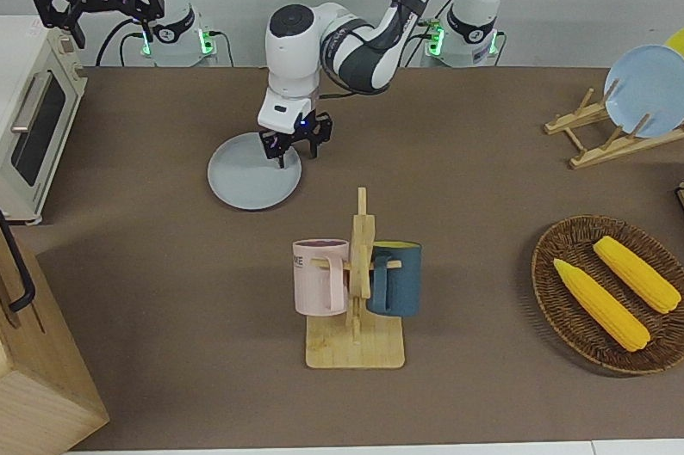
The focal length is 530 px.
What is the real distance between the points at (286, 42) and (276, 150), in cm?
28.9
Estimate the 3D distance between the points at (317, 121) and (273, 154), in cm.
10.7
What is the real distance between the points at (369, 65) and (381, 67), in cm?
2.2
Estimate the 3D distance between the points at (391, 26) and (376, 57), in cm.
5.3
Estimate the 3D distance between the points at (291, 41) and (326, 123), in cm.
25.2
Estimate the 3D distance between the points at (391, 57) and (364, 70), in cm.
5.1
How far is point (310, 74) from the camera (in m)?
0.86
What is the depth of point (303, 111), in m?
0.90
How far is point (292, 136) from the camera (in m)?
1.00
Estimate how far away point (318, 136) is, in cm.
106.2
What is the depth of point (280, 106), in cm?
89.6
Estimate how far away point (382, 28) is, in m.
0.82
